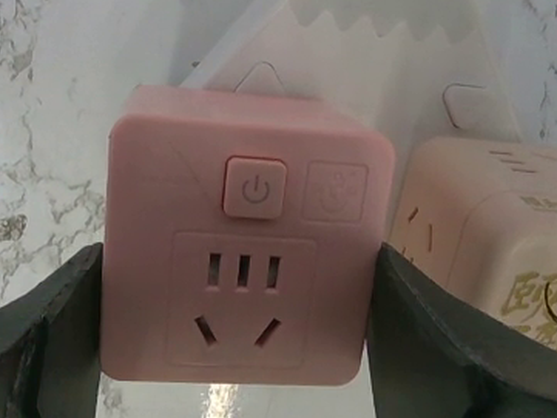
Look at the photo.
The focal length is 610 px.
Q1. Where along the depth axis is pixel x=76, y=377, counting from the camera, in inches? Tell me briefly.
A1. Roughly 4.3 inches.

Q2. Find how much deeper the pink cube adapter at x=238, y=261 is than pixel x=540, y=367 in this image. (Unit: inches) Tell me briefly.
A2. Close to 1.9 inches.

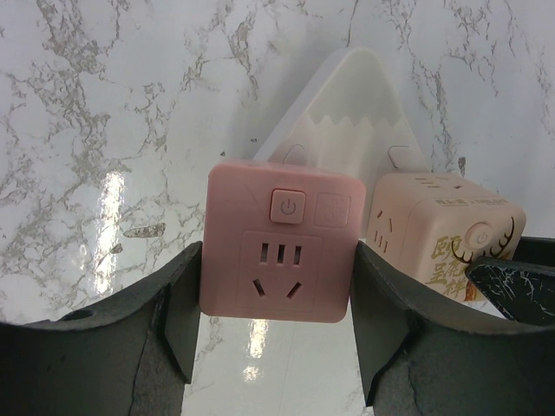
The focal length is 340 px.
Q3. Where along the depth axis is the pink cube socket at x=277, y=243, counting from the camera, in inches? Tell me briefly.
A3. Roughly 5.0 inches.

Q4. Find how much deeper pixel x=28, y=238 is than pixel x=264, y=197 in this image. (Unit: inches) Tell me briefly.
A4. Close to 3.3 inches.

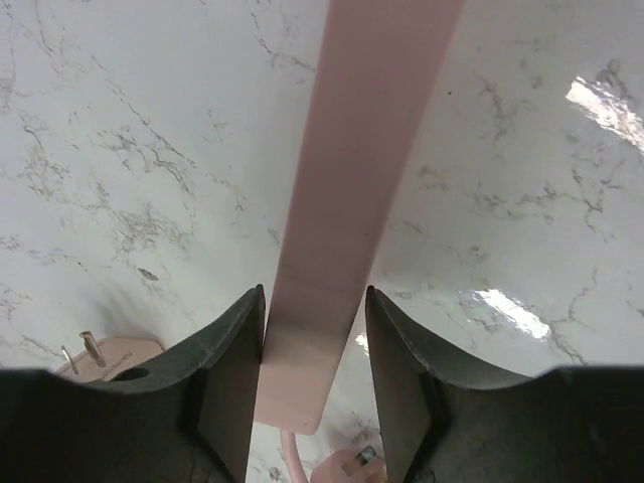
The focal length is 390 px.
Q5. Where along the depth axis is pixel x=454, y=157, counting from the camera, in inches? Tell me briefly.
A5. Roughly 5.1 inches.

Q6. Find how much deeper pixel x=120, y=165 is than the flat pink bar at x=352, y=151 in this image. (Unit: inches) Tell me briefly.
A6. Close to 3.6 inches.

